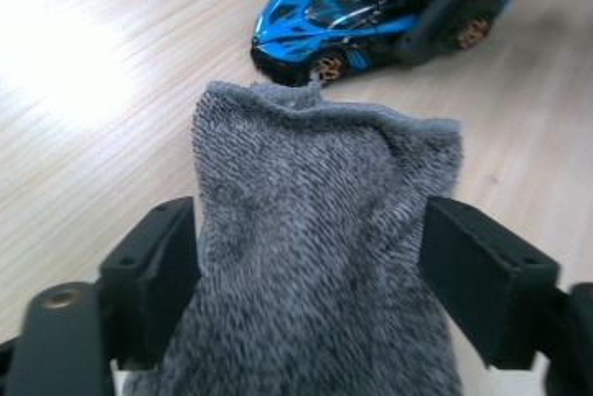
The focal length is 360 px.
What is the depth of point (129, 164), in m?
0.174
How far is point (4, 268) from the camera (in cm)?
14.6
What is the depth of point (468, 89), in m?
0.206
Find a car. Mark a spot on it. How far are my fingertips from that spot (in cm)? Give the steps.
Where the fingertips would meet: pixel (304, 222), depth ~ 11.4 cm
Car: pixel (336, 33), depth ~ 19.4 cm
Ahead = object depth - fingertip depth = 19.4 - 11.4 = 8.0 cm
Right of the fingertips ~ 2.5 cm
Down from the fingertips ~ -9.7 cm
Distance = sqrt(ahead**2 + right**2 + down**2) = sqrt(8.0**2 + 2.5**2 + (-9.7)**2) = 12.8 cm
